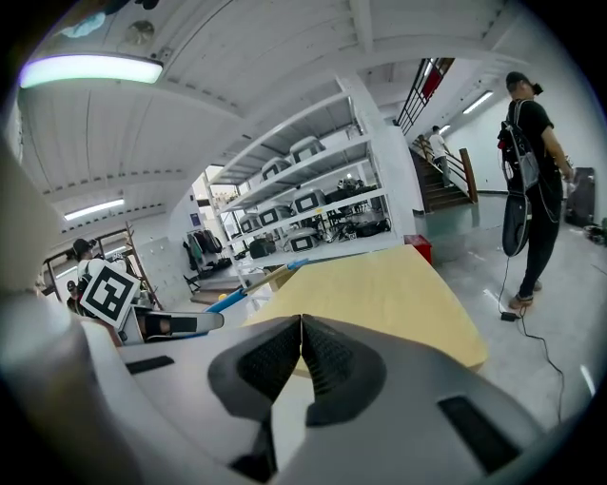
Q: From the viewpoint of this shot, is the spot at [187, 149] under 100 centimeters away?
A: No
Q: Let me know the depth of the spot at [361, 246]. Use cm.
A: About 118.4 centimeters
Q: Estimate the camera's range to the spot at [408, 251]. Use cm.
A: About 52.9 centimeters
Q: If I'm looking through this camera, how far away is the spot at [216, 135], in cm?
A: About 193.3 centimeters
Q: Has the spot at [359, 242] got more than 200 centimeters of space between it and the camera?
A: No
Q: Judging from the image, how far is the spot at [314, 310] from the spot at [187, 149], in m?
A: About 3.185 meters
